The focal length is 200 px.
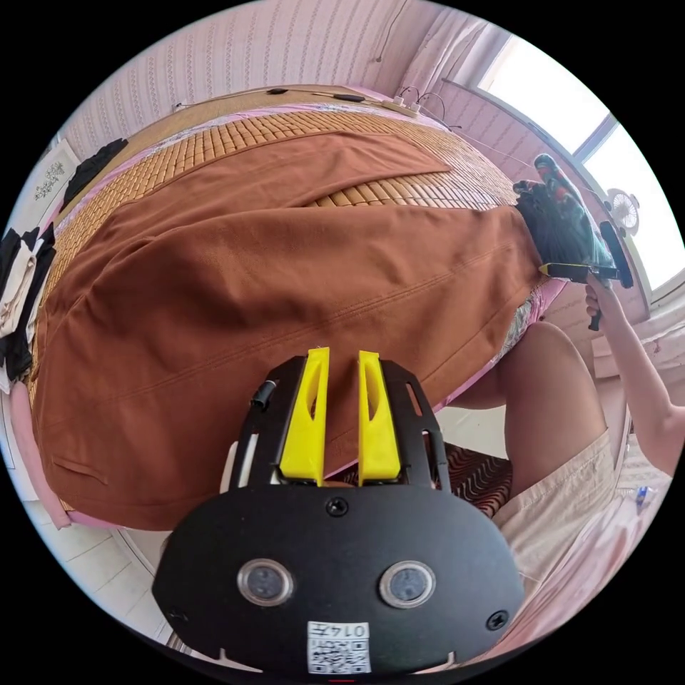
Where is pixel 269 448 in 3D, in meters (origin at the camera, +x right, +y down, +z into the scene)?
(-0.028, 0.036, 0.065)

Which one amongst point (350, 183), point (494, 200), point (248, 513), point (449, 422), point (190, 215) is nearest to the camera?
point (248, 513)

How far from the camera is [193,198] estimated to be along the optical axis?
0.668 feet

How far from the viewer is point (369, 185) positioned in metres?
0.275

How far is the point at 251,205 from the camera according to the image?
222 mm

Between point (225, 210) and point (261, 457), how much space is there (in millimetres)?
307

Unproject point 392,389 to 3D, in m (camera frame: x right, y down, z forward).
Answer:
(0.022, 0.019, 0.093)

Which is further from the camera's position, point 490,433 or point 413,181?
point 490,433

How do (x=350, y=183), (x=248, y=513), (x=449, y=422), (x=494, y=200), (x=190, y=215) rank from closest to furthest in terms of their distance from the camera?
(x=248, y=513) < (x=190, y=215) < (x=350, y=183) < (x=494, y=200) < (x=449, y=422)

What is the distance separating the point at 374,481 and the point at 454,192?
0.544 metres

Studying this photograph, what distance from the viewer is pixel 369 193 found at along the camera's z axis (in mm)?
269

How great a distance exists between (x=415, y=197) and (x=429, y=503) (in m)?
0.418

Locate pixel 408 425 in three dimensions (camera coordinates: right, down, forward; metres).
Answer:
(0.026, 0.031, 0.076)

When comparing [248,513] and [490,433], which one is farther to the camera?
[490,433]

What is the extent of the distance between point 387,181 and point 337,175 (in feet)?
0.307

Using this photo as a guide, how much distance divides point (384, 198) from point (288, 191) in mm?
152

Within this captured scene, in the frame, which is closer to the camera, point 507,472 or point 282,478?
point 282,478

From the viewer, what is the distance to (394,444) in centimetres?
7.0

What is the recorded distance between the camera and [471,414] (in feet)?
2.710

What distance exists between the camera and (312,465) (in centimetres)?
6.2

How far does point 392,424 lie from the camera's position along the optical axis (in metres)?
0.078

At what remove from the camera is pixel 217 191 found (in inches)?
8.46
